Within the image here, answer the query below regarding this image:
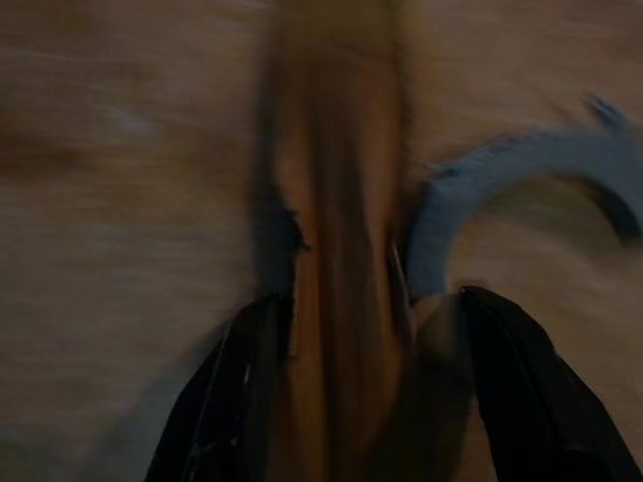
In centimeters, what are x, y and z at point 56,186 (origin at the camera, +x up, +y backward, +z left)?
(1.3, -11.7, 6.4)

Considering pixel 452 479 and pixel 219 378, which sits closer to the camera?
pixel 219 378

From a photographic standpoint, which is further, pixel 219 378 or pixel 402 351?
pixel 402 351

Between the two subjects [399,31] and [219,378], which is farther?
[399,31]

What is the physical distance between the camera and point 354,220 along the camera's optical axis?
0.105m

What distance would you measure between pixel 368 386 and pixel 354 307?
0.017m

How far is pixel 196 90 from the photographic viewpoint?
126 mm

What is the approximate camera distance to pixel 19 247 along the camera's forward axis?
111 millimetres

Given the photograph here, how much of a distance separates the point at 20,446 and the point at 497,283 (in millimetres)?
110

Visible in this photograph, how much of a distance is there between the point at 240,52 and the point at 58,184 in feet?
0.188

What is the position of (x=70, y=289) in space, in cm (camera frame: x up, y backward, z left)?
(-1.1, -10.9, 5.6)

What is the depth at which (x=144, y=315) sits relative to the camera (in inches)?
4.31

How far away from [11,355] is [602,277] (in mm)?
138

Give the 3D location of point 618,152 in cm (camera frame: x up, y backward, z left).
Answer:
(2.2, -11.6, -7.4)

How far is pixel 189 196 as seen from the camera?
0.117 m

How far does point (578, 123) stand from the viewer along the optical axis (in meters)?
0.124

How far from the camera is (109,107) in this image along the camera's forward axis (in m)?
0.125

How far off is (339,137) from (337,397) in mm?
58

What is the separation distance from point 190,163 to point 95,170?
2.3 centimetres

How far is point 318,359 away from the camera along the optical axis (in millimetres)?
101

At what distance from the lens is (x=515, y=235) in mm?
119
